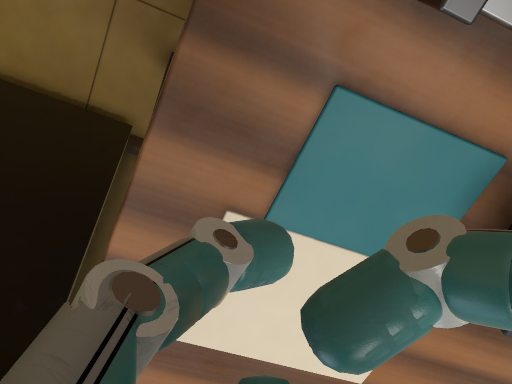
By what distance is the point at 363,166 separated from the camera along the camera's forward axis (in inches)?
9.09

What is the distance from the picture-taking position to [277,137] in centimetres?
22.3

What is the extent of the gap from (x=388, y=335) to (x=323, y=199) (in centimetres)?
15.5

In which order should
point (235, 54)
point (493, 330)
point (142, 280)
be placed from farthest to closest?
1. point (493, 330)
2. point (235, 54)
3. point (142, 280)

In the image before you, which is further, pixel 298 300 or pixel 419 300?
pixel 298 300

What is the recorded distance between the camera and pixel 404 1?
7.65 inches

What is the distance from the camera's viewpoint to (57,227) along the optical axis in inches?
27.44

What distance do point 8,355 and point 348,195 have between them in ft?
1.467

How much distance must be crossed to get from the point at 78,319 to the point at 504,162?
0.226m

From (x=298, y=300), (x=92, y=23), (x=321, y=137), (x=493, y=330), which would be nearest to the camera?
(x=321, y=137)

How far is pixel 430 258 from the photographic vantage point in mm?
87

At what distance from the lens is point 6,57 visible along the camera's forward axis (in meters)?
1.009

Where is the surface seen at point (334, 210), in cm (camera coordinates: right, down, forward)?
(4.1, 1.0, 24.3)

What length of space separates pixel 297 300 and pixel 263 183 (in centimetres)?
8.2

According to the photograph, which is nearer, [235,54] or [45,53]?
[235,54]

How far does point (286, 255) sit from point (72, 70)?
1.037m

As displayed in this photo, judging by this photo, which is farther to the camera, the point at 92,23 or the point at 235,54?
the point at 92,23

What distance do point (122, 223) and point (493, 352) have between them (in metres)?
0.259

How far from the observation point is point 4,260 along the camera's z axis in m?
0.607

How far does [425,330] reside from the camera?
0.293 ft

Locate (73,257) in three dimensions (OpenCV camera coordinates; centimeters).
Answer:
(-25.7, 9.2, 66.1)

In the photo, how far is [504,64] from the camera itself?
212mm

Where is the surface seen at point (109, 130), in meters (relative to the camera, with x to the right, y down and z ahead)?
(-0.313, -0.131, 1.003)
